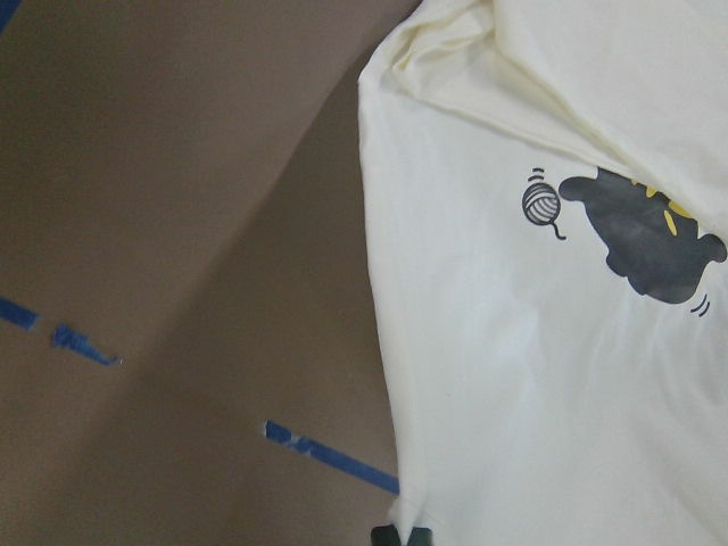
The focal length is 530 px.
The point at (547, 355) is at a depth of 38.4 cm.
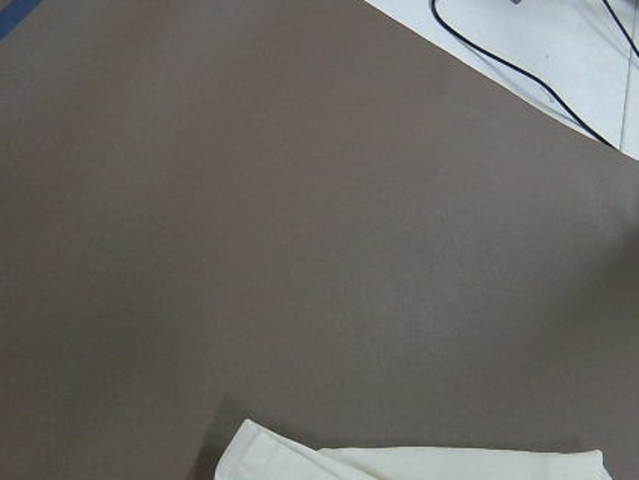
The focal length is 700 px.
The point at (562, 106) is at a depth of 62.9 cm.
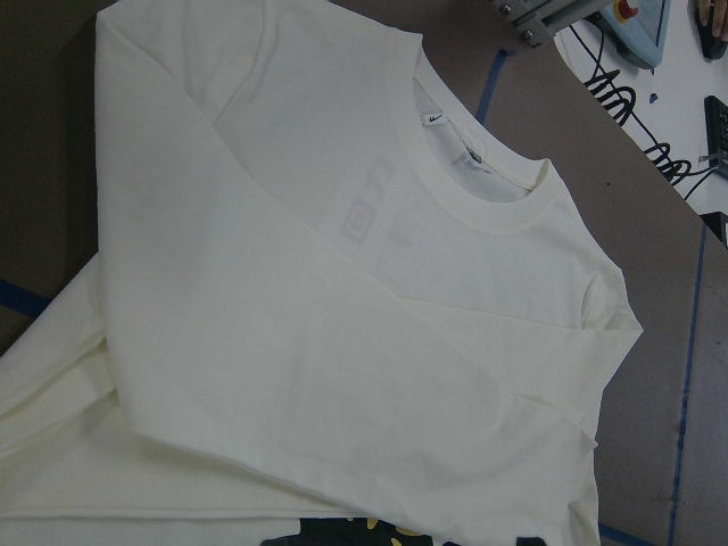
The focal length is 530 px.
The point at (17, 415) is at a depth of 22.7 cm.
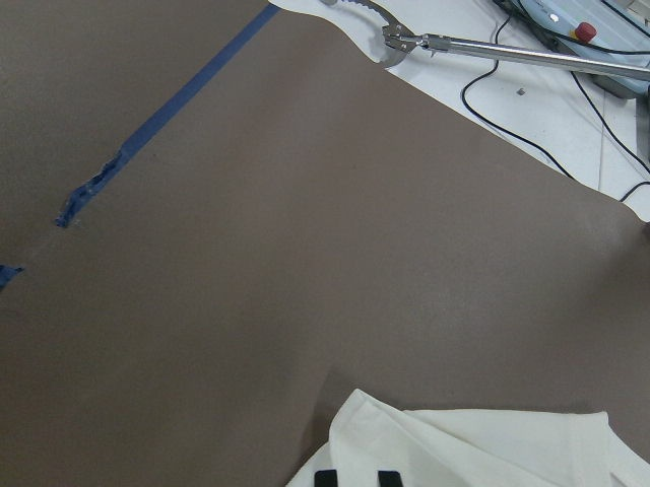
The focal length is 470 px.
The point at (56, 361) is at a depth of 21.0 cm.
